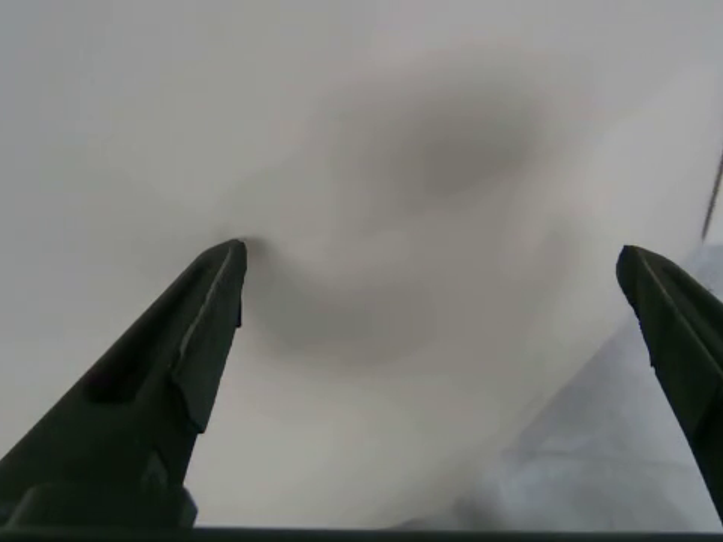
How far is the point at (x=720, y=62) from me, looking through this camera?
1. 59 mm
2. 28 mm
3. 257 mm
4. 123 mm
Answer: 3.
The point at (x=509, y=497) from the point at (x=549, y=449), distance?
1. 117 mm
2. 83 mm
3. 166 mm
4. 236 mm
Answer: 2.
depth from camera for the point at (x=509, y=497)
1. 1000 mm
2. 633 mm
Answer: 2.
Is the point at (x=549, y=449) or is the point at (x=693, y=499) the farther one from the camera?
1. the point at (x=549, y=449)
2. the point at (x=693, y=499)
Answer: 1.
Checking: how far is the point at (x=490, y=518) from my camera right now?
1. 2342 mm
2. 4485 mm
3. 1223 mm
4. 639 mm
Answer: 4.
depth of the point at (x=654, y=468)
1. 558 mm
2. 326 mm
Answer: 1.
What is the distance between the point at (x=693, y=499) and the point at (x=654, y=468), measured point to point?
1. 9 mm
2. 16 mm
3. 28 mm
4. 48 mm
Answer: 4.
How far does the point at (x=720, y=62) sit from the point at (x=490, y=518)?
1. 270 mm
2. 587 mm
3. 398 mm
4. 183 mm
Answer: 2.
